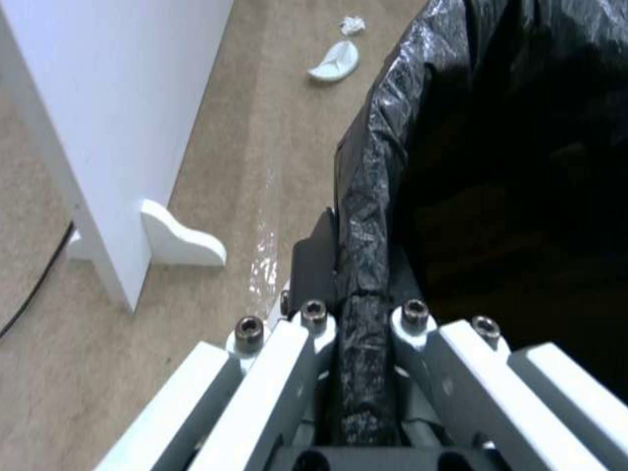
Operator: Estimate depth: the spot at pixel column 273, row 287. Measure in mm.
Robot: 615 mm
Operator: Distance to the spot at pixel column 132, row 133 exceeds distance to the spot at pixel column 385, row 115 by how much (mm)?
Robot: 398 mm
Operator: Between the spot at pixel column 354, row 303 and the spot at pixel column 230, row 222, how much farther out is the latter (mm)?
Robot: 596 mm
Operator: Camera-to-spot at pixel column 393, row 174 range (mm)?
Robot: 113 mm
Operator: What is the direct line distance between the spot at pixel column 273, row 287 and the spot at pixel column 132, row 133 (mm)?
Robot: 308 mm
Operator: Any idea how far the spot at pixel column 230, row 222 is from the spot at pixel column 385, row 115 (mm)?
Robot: 612 mm
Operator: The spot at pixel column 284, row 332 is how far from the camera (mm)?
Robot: 85 mm
